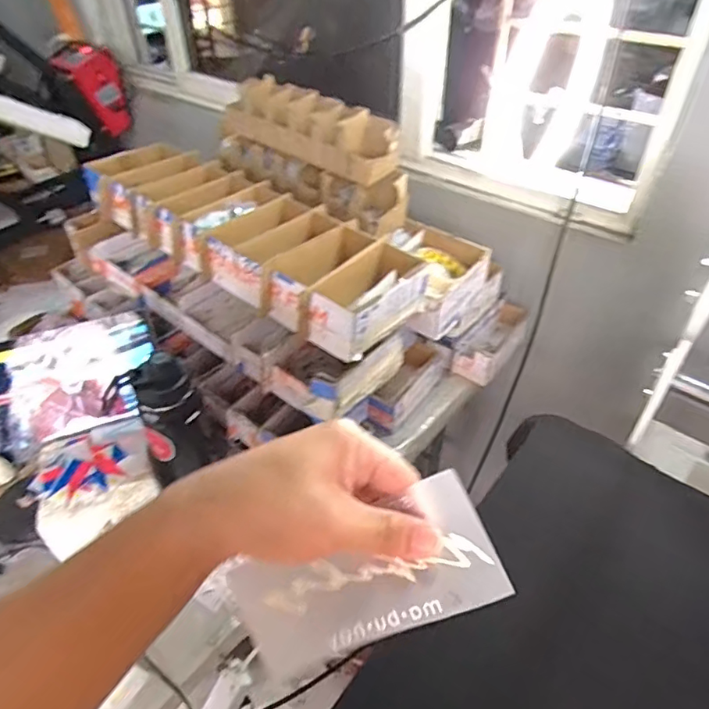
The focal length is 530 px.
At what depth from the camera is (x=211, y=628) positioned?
0.66 metres

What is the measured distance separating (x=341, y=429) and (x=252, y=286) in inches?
18.69

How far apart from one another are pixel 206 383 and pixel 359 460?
0.55m

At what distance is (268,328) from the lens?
75.3 cm

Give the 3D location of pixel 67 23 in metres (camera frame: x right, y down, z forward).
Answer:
(-0.960, -1.109, 1.757)

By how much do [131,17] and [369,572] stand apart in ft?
6.24

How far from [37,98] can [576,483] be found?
1.88 m

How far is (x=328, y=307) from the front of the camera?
64.8 cm

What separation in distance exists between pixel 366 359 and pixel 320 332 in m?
0.07

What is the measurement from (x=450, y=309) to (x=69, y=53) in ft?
4.73

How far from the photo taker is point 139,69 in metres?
1.70

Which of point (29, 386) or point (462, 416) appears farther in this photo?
point (462, 416)

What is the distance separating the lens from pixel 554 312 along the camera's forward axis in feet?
3.15

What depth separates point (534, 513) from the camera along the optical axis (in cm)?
61.6

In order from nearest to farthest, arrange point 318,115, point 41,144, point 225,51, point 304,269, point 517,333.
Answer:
point 304,269, point 318,115, point 517,333, point 225,51, point 41,144

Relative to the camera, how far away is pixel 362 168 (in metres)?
0.81

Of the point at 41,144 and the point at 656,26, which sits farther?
the point at 41,144

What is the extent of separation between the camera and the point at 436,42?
36.87 inches

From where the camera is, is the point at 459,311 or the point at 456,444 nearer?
the point at 459,311

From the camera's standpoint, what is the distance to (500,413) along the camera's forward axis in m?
1.08

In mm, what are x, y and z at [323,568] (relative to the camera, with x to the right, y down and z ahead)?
(-17, 121, 295)

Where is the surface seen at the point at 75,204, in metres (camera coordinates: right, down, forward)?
(-0.876, -0.472, 1.649)

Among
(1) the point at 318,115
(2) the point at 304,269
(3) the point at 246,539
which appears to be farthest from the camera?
(1) the point at 318,115
